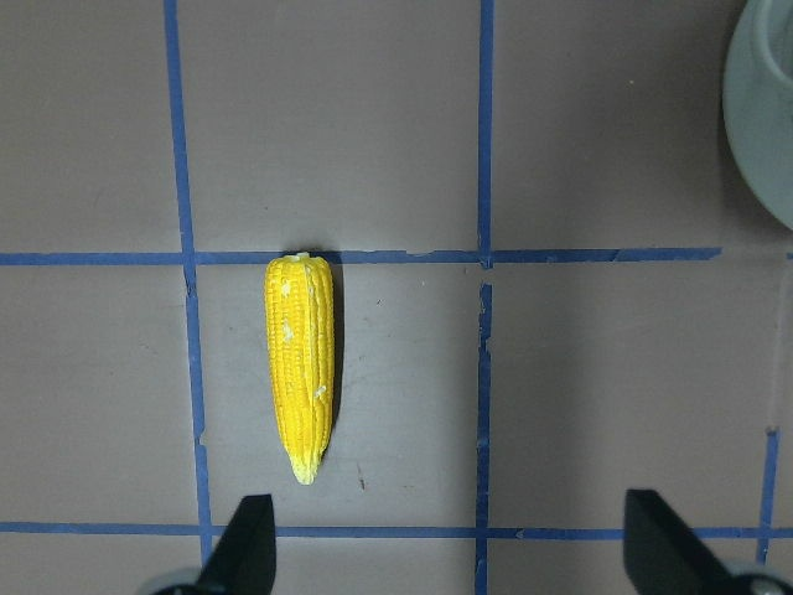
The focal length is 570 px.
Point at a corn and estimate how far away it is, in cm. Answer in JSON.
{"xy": [299, 282], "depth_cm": 41.8}
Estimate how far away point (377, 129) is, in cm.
44.4
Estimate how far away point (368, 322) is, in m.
0.47
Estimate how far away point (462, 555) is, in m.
0.50
